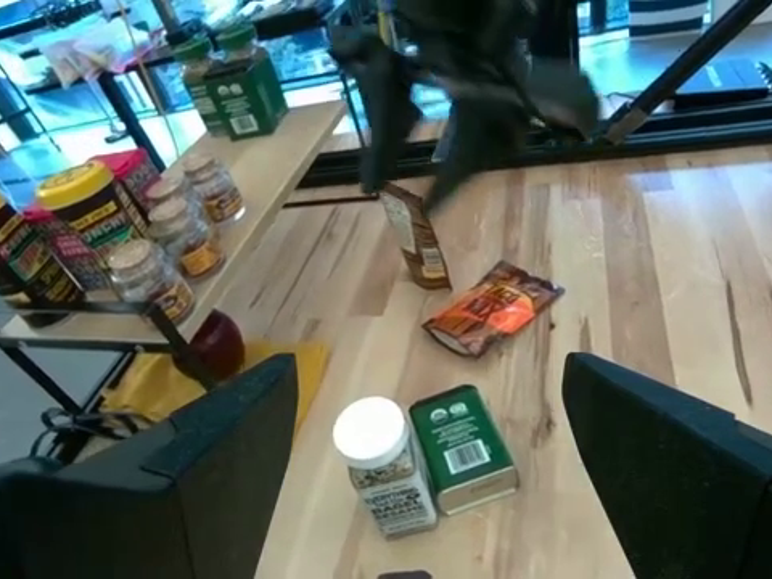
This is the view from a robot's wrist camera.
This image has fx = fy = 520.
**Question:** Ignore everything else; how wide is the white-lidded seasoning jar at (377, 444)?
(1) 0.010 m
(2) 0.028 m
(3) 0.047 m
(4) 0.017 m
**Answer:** 3

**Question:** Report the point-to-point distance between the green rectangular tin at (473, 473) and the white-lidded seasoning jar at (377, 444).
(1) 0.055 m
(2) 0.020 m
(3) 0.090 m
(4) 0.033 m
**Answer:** 3

